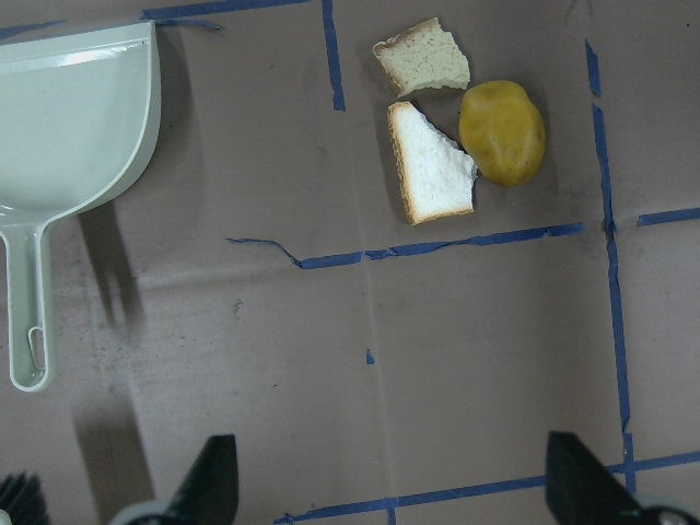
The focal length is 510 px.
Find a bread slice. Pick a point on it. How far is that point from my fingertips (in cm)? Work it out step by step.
Where the fingertips would meet: pixel (389, 445), depth: about 16.0 cm
Bread slice: pixel (435, 172), depth: about 45.4 cm
Ahead = object depth - fingertip depth = 45.4 - 16.0 = 29.4 cm
Right of the fingertips: about 6.3 cm
Down from the fingertips: about -13.8 cm
Total distance = sqrt(ahead^2 + right^2 + down^2) = sqrt(29.4^2 + 6.3^2 + (-13.8)^2) = 33.1 cm
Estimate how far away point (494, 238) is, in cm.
47.6
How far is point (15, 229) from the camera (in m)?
0.39
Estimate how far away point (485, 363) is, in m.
0.48
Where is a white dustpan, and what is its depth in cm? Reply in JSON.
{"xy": [79, 93], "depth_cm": 45.0}
